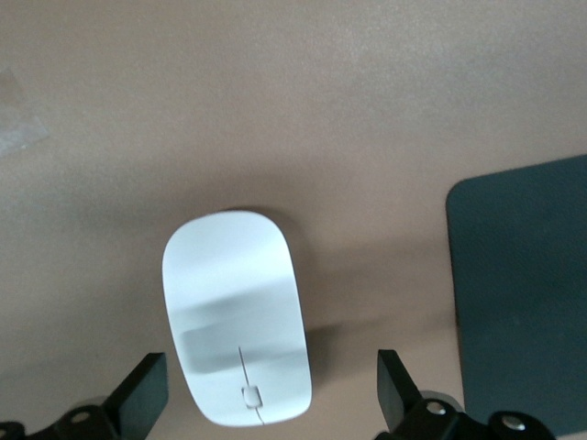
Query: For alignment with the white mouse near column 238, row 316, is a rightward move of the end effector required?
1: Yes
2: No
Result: 2
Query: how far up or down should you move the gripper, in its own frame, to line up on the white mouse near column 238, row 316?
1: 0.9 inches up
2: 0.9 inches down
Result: 1
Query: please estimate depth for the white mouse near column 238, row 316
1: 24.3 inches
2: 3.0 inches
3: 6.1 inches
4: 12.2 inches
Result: 3
